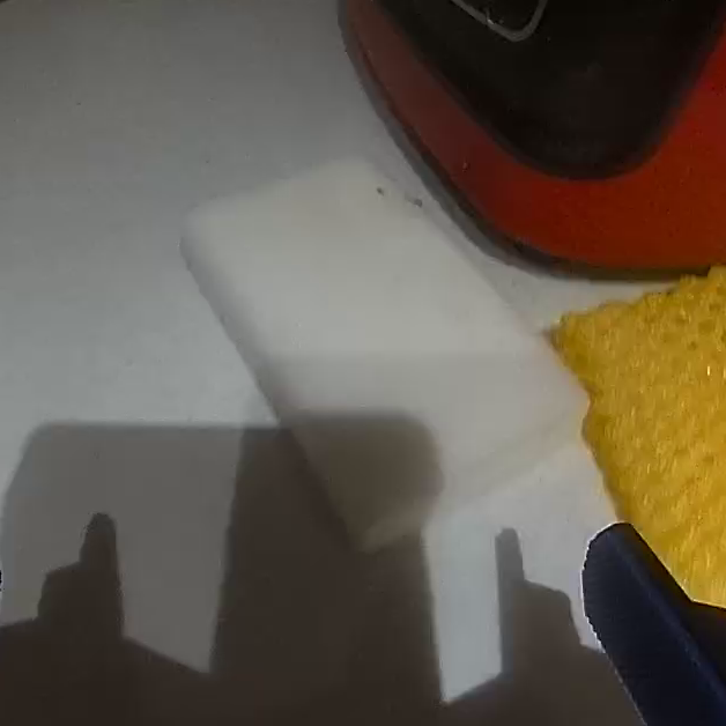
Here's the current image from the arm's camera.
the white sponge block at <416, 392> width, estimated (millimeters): 60
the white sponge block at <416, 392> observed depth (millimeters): 154
